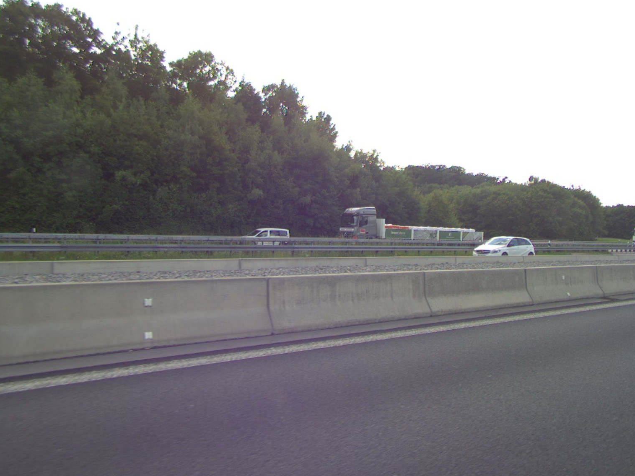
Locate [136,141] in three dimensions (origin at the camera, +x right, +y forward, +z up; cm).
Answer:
(-1656, 3684, 845)

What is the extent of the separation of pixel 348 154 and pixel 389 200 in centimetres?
833

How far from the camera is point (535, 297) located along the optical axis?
1039 centimetres

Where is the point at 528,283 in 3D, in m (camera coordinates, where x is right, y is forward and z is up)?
(5.19, 10.48, -1.08)

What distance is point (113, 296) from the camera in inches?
207

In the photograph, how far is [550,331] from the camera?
22.7 feet

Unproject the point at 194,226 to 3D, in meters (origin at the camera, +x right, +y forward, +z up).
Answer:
(-11.96, 39.39, 1.09)

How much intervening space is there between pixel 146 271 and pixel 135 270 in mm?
283

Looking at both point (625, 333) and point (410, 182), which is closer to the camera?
point (625, 333)

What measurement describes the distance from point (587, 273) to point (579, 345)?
24.0 ft

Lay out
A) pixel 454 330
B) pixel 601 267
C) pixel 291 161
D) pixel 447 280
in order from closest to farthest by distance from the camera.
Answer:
1. pixel 454 330
2. pixel 447 280
3. pixel 601 267
4. pixel 291 161

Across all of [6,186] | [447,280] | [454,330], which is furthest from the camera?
[6,186]

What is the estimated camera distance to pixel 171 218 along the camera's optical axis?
3809 centimetres

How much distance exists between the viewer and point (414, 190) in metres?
58.0

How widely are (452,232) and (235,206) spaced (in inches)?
824

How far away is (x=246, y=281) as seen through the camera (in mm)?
6300

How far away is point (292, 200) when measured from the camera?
4521cm

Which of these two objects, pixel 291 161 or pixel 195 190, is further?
pixel 291 161

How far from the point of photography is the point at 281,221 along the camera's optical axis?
44927 millimetres

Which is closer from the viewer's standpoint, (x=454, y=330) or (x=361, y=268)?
(x=454, y=330)

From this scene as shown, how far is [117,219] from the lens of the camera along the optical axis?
35.3m

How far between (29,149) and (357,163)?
32.7m

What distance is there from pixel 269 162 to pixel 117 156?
49.5 feet
